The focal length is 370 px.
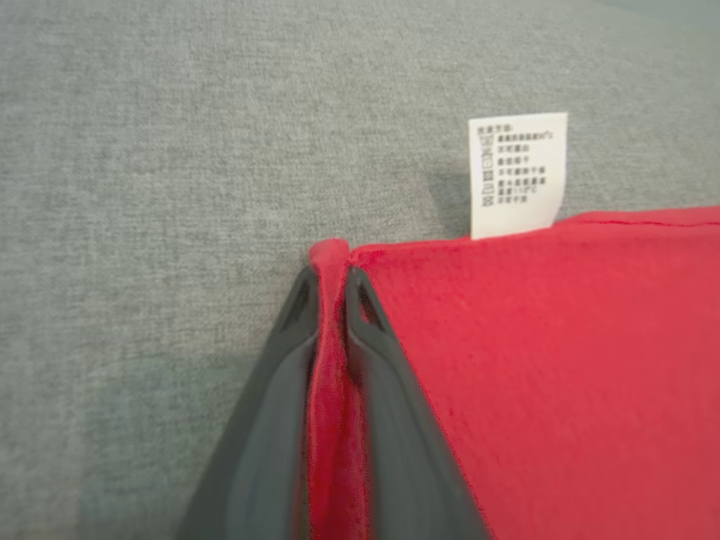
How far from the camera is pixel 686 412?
115 millimetres

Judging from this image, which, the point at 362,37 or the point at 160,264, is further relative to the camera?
the point at 362,37

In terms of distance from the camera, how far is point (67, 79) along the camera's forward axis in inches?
3.58

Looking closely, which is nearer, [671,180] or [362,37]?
[362,37]

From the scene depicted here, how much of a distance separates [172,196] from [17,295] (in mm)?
40

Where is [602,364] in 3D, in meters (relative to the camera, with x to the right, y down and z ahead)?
(0.069, 0.027, 0.111)

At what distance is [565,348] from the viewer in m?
0.110

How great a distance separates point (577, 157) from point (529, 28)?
7.6 cm

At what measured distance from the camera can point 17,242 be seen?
0.243 ft

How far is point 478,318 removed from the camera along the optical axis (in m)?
0.106

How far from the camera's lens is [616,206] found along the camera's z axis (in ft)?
0.447

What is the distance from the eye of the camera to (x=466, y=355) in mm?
100

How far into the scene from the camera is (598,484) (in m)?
0.098

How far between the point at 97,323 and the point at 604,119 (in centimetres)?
19.1

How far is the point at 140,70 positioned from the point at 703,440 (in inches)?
7.83

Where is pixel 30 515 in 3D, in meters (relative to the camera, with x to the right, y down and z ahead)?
(-0.062, 0.047, 0.061)

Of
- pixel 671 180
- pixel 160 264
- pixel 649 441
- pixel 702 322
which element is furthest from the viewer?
pixel 671 180
